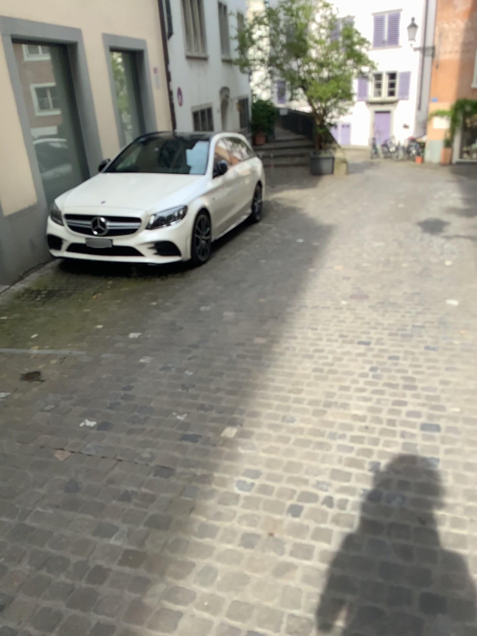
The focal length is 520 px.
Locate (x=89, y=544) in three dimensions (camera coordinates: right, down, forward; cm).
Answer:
(-58, 91, 204)

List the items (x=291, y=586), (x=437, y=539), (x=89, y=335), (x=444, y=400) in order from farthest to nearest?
(x=89, y=335), (x=444, y=400), (x=437, y=539), (x=291, y=586)

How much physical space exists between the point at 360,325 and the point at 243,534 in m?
2.30

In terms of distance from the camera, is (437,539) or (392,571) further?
(437,539)

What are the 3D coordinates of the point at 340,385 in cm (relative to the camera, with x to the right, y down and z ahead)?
(62, 45, 316)

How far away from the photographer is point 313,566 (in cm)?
188

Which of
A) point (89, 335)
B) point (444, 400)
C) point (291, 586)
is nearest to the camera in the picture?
point (291, 586)

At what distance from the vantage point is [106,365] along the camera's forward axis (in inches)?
143

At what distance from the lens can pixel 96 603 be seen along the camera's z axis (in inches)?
70.0

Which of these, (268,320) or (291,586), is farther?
(268,320)

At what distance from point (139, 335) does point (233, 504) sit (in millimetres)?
2129

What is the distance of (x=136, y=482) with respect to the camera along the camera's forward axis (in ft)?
7.85

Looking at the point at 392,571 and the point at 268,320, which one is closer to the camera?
the point at 392,571

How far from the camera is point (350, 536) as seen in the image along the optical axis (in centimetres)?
201

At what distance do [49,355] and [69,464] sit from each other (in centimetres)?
151

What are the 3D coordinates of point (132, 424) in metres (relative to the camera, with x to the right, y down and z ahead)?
(-0.58, 0.62, 2.86)

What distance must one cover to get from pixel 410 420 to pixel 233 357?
129cm

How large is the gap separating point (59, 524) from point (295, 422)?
1.25 metres

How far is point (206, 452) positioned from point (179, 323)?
1858 millimetres

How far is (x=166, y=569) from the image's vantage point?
1.91 meters

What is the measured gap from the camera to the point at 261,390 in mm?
3158

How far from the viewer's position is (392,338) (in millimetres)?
3760

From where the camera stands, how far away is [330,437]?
8.68ft
